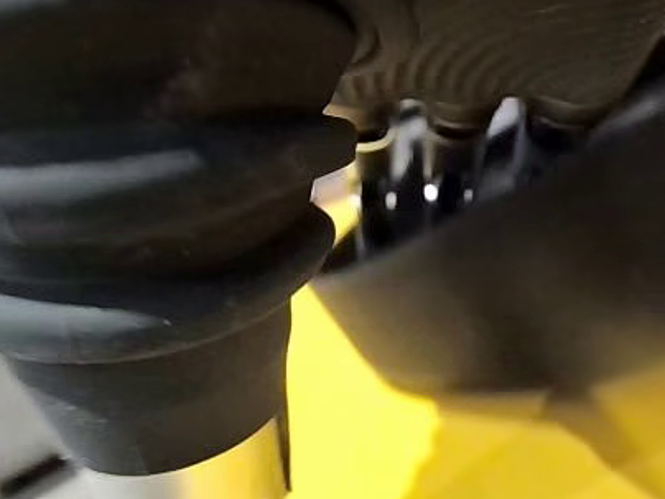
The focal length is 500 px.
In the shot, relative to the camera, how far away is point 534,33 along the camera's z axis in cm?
7.4

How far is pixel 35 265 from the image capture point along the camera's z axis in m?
0.053

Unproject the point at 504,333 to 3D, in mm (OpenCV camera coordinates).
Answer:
(47, 23, 131)

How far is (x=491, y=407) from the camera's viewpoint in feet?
0.515

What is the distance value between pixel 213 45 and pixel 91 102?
11mm

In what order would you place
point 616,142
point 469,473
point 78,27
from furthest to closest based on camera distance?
point 469,473
point 616,142
point 78,27

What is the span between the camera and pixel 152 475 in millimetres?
67

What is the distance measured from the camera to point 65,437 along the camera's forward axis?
6.5 centimetres

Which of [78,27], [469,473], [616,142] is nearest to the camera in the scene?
[78,27]

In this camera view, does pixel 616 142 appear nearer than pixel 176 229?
No

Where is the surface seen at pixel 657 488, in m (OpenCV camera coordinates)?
(0.083, 0.061, 0.114)

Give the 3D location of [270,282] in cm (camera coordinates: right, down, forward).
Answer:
(-0.7, 0.4, 5.8)

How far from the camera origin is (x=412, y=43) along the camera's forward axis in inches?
2.90

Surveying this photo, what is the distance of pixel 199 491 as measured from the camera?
0.229ft

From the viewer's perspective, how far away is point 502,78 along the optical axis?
0.085 meters

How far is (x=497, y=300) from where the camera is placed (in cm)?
12.6

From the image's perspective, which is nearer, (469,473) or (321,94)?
(321,94)

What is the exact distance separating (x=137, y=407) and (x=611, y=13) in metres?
0.080

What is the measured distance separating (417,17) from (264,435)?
0.201ft

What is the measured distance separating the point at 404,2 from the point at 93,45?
0.037 meters

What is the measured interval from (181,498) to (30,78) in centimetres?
5.5

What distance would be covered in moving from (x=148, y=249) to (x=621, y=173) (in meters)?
0.095
